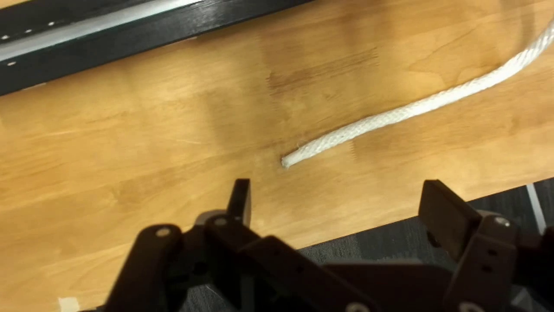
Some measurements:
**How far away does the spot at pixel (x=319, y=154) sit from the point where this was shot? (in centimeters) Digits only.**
39.4

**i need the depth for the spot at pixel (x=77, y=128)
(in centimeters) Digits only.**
36.4

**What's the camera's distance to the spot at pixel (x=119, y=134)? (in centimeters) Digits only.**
36.9

